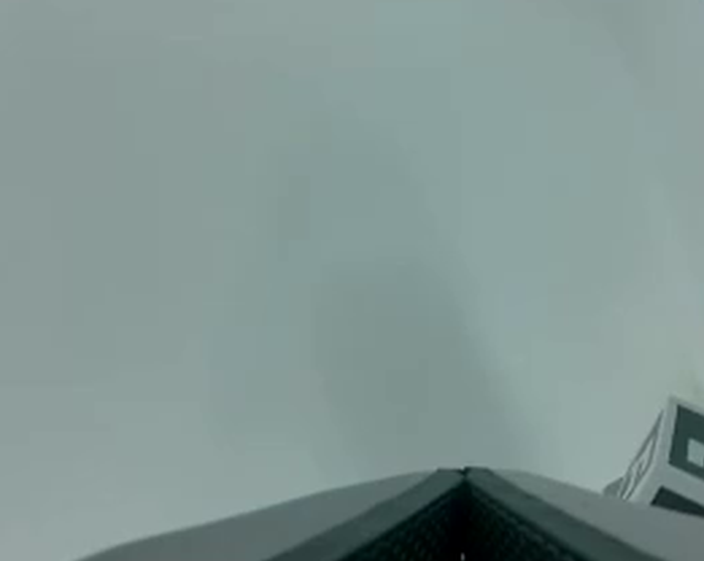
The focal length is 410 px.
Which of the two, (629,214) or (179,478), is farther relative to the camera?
(629,214)

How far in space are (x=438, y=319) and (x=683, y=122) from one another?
756mm

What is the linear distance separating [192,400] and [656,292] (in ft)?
2.43

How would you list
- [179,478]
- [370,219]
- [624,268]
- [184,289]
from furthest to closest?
1. [624,268]
2. [370,219]
3. [184,289]
4. [179,478]

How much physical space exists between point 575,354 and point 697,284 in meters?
0.43

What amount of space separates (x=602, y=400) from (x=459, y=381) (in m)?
0.26

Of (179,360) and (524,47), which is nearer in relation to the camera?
(179,360)

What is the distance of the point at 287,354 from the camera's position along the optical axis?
38.9cm

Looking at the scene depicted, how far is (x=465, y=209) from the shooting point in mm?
500

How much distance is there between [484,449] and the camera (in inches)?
16.81

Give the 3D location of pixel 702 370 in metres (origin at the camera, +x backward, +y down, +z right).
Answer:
(-0.618, 0.193, 0.699)

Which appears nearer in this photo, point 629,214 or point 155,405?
point 155,405

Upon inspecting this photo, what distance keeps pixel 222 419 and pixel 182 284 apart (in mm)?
124

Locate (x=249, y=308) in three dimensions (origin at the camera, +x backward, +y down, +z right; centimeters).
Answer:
(-38.8, 2.6, -9.6)

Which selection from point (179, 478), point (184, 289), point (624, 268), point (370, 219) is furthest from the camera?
point (624, 268)

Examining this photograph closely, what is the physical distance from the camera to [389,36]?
0.53m

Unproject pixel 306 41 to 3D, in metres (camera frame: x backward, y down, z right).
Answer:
(-0.483, -0.299, -0.069)

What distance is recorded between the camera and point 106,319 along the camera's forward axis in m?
0.34

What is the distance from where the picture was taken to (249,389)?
370 millimetres

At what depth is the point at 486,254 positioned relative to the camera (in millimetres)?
495

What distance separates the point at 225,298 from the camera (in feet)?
1.26

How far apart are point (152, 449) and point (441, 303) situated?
0.32 m

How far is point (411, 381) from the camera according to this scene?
0.42 meters
